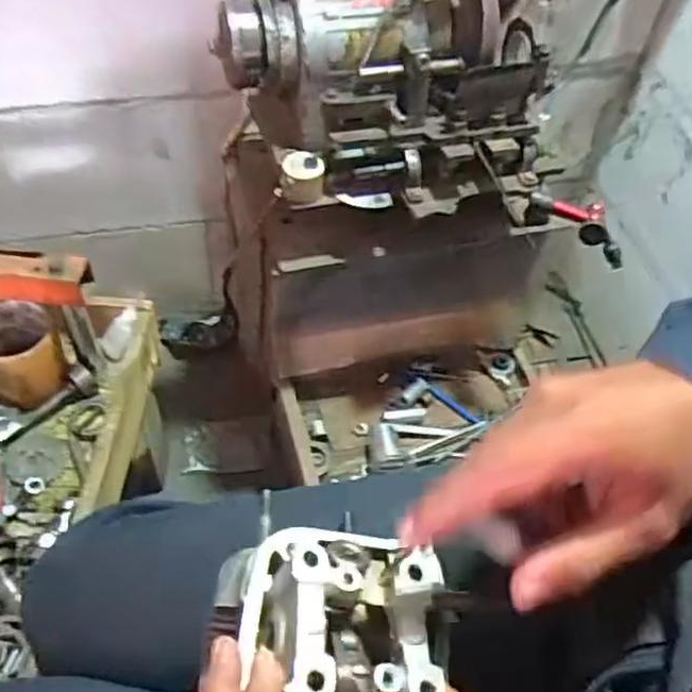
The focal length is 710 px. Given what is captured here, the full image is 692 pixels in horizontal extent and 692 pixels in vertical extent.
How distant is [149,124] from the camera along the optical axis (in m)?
0.910

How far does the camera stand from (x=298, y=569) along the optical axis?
0.298 meters

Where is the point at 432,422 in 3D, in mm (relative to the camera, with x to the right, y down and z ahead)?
(107, 97, 880)

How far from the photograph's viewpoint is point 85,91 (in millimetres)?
918

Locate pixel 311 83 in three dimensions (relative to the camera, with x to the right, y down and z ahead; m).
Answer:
(-0.031, -0.236, 0.663)

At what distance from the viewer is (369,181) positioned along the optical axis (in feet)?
2.304

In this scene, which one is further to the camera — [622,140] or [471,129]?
[622,140]

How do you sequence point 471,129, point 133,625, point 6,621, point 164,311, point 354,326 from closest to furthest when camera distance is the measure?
point 133,625, point 6,621, point 471,129, point 354,326, point 164,311

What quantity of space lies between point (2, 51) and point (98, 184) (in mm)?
185

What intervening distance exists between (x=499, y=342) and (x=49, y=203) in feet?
2.061

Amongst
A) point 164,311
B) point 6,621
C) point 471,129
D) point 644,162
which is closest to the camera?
point 6,621

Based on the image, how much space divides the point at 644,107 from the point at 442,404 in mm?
544

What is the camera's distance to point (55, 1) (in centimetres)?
80.9

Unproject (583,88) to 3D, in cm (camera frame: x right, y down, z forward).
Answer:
(33.9, -36.5, 105.0)

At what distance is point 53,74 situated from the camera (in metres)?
0.886

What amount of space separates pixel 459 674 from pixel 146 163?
0.791 metres

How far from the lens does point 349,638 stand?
11.47 inches

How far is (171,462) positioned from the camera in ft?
3.393

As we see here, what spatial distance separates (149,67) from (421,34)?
1.321 ft

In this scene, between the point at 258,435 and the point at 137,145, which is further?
the point at 258,435

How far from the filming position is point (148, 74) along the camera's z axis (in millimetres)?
921

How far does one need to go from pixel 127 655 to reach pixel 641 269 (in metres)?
0.988

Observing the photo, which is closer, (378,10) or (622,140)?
(378,10)
